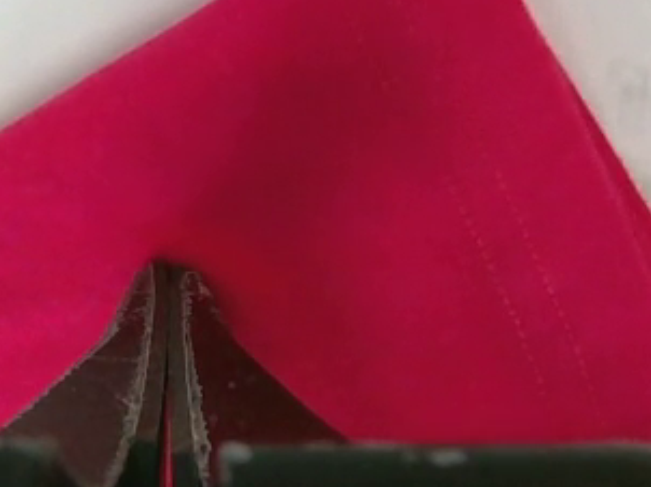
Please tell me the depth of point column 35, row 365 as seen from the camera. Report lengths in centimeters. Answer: approx. 15.6 centimeters
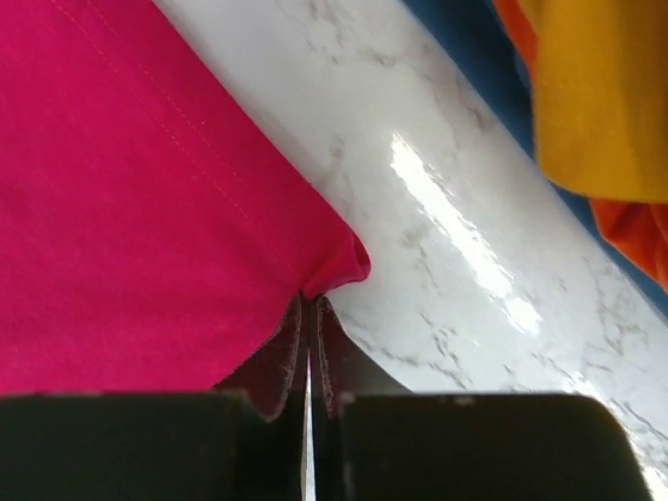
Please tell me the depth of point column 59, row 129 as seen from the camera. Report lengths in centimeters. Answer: approx. 13.7 centimeters
